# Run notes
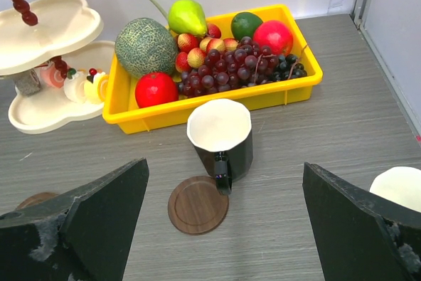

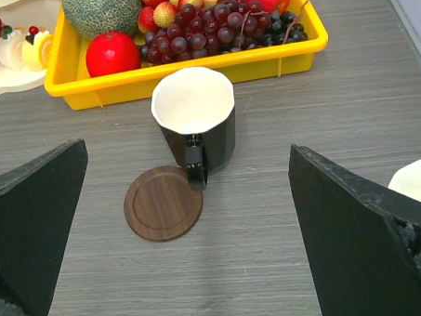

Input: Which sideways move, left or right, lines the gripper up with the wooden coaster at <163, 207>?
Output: left
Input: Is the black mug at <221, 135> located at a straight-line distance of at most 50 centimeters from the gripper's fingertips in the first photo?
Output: yes
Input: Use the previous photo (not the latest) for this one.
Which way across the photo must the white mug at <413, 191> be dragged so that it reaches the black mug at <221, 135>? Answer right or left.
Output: left
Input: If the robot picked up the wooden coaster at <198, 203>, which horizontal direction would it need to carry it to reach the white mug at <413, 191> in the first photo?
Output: right
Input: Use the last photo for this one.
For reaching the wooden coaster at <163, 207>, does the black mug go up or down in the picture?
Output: down
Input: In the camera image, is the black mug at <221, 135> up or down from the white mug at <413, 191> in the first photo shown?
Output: up
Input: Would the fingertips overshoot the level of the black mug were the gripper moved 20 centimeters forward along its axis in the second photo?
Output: yes
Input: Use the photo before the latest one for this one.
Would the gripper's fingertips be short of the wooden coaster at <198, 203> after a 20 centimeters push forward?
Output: no
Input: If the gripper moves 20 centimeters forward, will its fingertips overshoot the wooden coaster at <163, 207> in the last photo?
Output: yes
